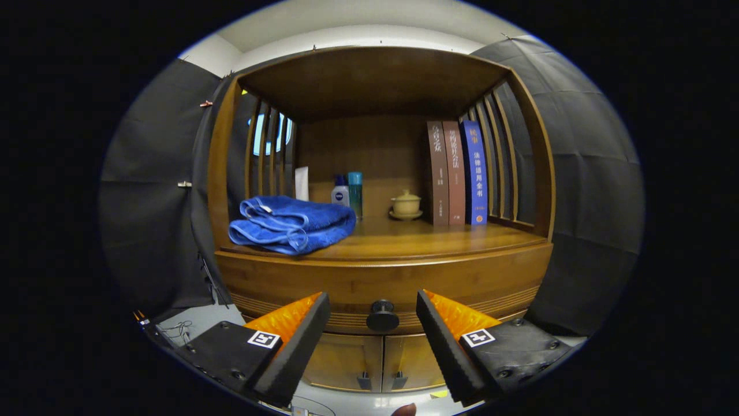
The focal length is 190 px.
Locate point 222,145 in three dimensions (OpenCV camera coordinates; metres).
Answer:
(-0.263, -0.141, 0.228)

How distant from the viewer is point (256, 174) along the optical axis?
0.38m

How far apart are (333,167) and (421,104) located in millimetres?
343

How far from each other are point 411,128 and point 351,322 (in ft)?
1.93

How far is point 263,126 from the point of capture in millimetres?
357

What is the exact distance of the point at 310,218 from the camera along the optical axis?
265 mm

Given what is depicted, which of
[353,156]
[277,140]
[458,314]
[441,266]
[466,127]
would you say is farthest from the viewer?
[353,156]

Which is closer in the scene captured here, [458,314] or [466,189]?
[458,314]

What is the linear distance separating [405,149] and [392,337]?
0.54m

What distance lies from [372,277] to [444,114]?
57.6 cm

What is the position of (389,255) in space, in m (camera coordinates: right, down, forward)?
(0.019, 0.055, 0.226)

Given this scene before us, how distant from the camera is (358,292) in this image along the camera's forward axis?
21.7 centimetres

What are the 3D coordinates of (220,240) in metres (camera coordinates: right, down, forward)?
(-0.257, 0.048, 0.238)

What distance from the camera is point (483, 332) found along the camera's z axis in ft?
0.20

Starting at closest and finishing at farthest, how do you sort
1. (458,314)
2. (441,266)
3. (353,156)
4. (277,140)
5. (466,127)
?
(458,314)
(441,266)
(466,127)
(277,140)
(353,156)

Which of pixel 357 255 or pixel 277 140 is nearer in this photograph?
pixel 357 255

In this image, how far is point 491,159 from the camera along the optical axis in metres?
0.37

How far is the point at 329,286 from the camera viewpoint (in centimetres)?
21.8

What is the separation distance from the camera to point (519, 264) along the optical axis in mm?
198

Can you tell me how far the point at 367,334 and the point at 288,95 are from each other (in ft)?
1.88

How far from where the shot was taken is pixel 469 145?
1.131 feet

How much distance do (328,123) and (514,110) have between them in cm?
91.2

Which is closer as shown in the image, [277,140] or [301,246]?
[301,246]
